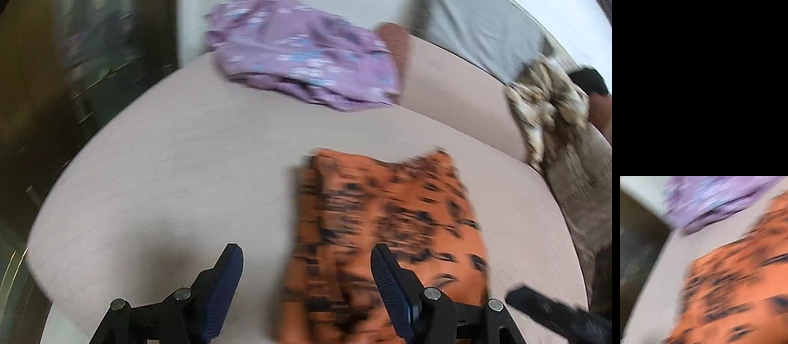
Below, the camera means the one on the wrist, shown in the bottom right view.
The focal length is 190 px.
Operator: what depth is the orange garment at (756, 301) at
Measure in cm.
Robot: around 18.8 centimeters
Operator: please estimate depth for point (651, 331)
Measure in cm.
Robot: around 44.4 centimeters
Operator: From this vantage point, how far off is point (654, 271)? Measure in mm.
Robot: around 733 millimeters
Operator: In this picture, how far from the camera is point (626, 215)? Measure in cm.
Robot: around 107.5 centimeters
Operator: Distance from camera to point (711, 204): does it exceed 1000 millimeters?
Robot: no
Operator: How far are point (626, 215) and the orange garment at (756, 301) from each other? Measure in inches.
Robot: around 42.5 inches
